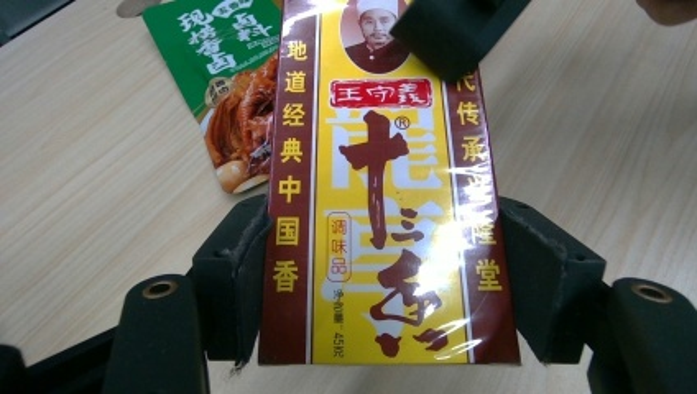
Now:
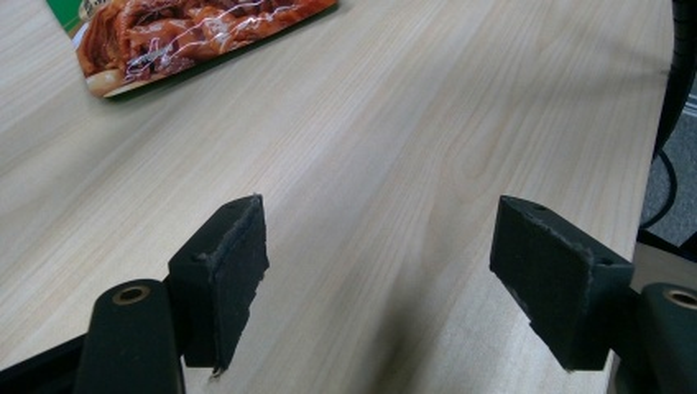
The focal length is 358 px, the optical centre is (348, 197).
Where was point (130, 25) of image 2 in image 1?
[251, 115]
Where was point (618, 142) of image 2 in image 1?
out of view
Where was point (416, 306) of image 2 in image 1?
out of view
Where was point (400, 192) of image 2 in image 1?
hidden
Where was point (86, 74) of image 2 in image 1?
[215, 164]
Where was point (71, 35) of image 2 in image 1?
[199, 120]
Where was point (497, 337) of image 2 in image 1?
out of view
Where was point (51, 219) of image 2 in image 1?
hidden
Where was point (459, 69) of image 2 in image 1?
[576, 163]
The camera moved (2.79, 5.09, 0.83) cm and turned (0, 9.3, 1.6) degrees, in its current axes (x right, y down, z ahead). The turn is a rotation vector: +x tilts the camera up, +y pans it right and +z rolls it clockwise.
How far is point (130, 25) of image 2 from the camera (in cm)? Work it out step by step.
Match in image 1: (251, 115)
Lens distortion: small
Without the rotation = (251, 115) rotated by (0, -9.3, -1.6) degrees = (183, 114)
Parallax in y = 114 - 25 = 89 px
Pixels from centre = 114 - 197 = -83 px
Depth = (focal length * move down - pixels from centre * move ahead) / parallax = (358 * 5.09 - (-83) * 0.83) / 89 = (1822.22 - (-68.89)) / 89 = 1891.11 / 89 = 21.2 cm
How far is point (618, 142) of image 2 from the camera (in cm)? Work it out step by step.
Match in image 1: out of view, so can't triangulate
Depth by eye: about 17.3 cm
